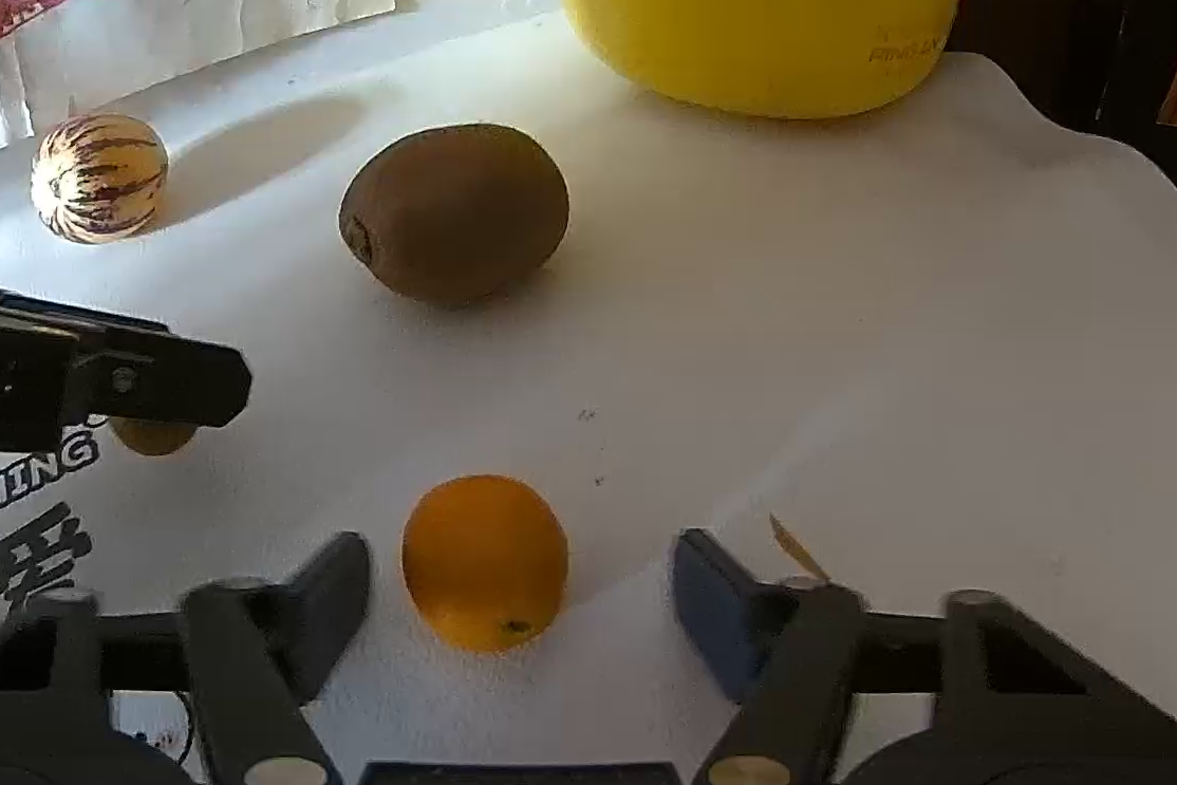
If the small brown fruit at pixel (460, 211) were turned to face the striped round fruit at pixel (101, 168), would it be facing to the right or left in the photo? Left
After releasing the striped round fruit at pixel (101, 168), which way in the camera image should the wrist move to get to the small brown fruit at pixel (460, 211), right or left? Right
